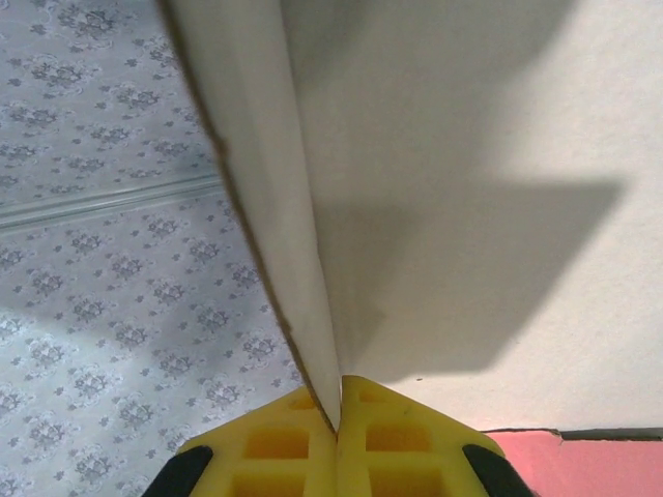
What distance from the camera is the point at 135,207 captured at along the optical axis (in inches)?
27.69

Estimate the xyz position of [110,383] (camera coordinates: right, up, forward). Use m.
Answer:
(-0.339, -0.205, 0.611)

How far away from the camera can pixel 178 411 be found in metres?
0.598

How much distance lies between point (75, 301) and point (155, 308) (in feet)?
0.441

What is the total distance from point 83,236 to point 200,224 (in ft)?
0.658

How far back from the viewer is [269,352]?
0.626 m

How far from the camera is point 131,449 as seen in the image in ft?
1.906

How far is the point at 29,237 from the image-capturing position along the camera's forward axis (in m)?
0.685

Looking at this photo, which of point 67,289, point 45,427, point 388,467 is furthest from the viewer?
point 67,289

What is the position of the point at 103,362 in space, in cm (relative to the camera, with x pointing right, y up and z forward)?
(-35.6, -17.7, 62.1)

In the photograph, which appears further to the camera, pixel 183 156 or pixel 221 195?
pixel 221 195

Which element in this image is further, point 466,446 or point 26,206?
point 26,206

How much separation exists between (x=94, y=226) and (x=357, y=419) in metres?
0.749

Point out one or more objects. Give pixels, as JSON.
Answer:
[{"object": "upright white panel", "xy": [465, 186]}]

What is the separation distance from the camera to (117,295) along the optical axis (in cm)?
65.4

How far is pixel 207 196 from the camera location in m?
0.711

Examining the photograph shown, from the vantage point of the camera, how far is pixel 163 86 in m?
0.506

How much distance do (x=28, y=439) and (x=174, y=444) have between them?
0.215 m
